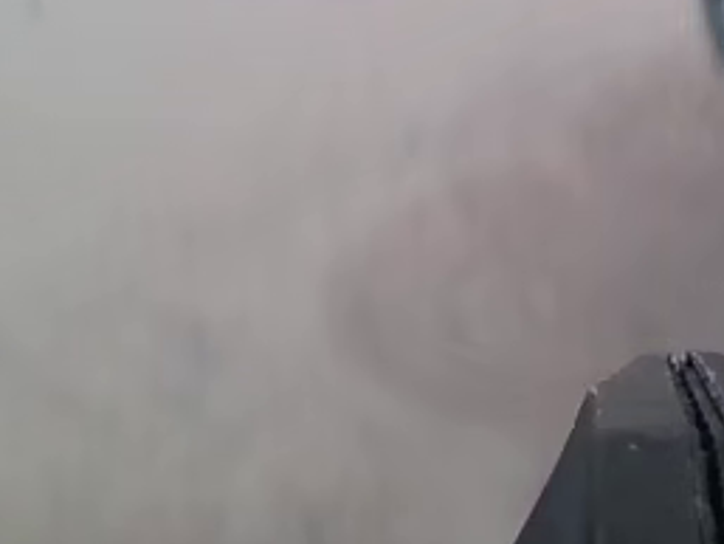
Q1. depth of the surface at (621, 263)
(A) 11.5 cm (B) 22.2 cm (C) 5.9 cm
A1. (B)

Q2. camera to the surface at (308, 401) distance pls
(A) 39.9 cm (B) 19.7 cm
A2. (B)

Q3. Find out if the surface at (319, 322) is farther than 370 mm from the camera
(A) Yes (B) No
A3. (B)

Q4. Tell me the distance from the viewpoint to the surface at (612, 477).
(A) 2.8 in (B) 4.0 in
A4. (A)

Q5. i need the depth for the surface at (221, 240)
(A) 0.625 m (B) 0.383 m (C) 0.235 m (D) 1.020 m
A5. (C)

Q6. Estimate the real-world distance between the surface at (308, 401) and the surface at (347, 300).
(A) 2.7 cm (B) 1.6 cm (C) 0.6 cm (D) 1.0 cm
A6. (A)

